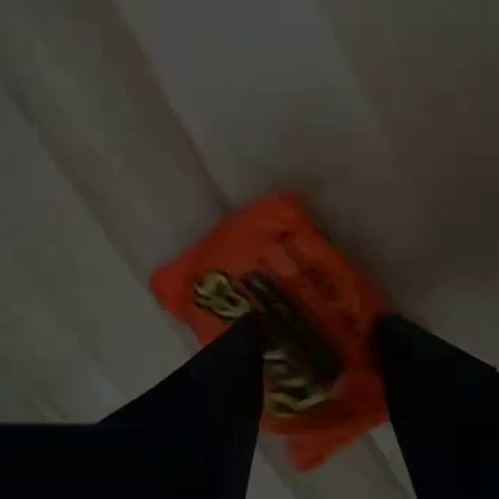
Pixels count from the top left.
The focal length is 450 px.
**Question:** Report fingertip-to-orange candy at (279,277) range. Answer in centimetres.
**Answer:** 1.7

